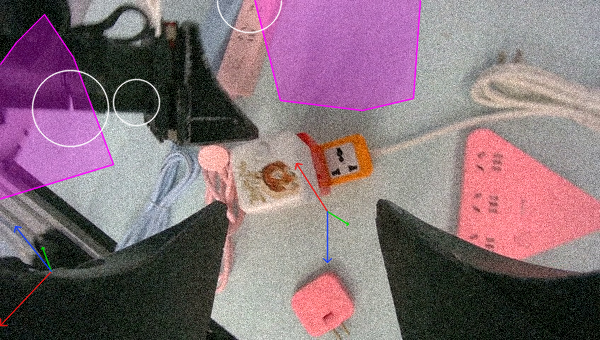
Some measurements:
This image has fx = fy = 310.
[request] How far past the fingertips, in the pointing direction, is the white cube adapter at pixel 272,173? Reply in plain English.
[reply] The approach depth from the fingertips to the white cube adapter at pixel 272,173 is about 6.3 centimetres.
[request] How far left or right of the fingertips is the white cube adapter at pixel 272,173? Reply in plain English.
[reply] Taken left-right from the claw, the white cube adapter at pixel 272,173 is located 2.2 centimetres to the left.
